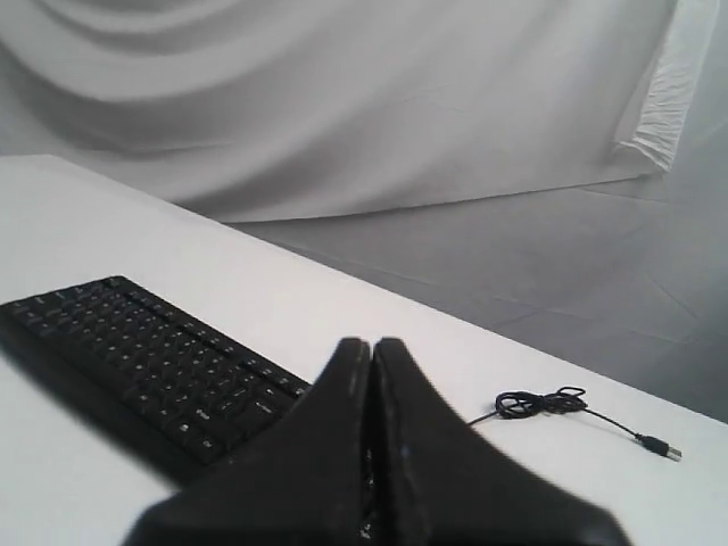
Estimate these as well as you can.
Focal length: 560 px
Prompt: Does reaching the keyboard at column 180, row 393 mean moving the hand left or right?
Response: Left

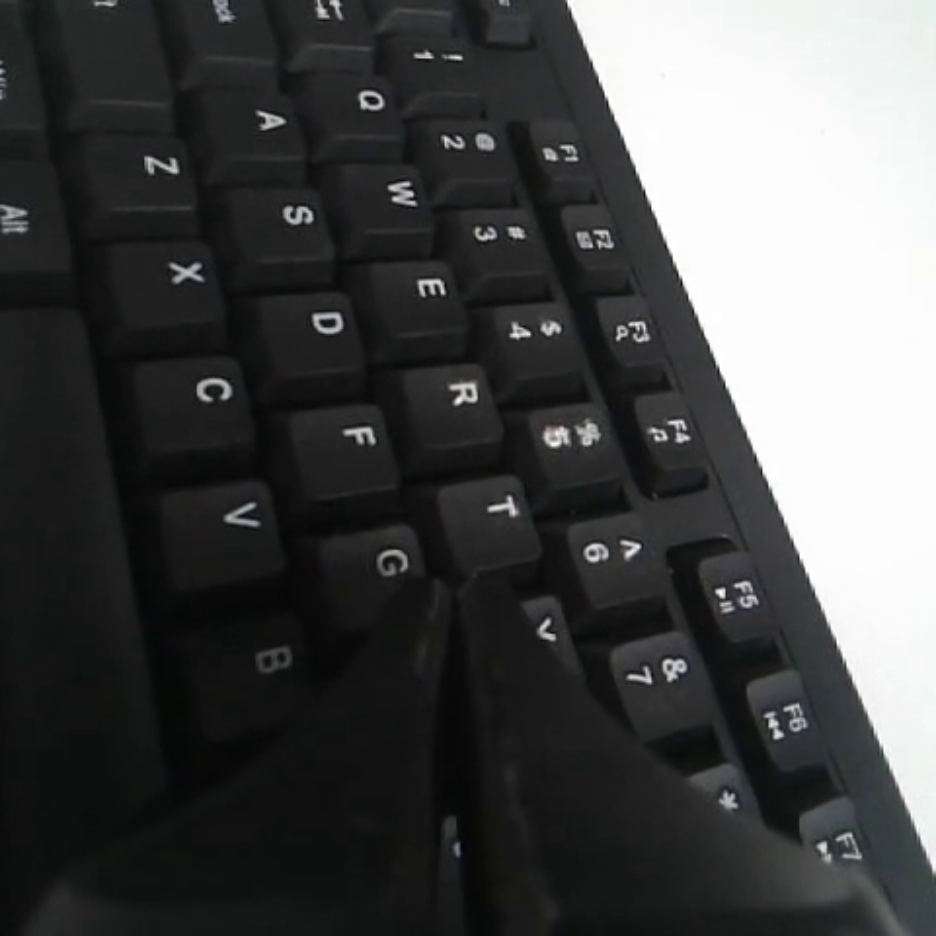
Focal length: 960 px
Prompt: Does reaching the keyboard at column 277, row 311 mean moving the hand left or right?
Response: Left

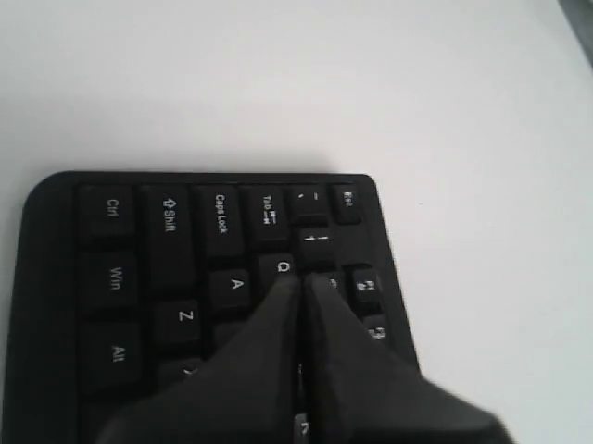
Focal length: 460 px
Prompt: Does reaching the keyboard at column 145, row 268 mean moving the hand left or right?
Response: Left

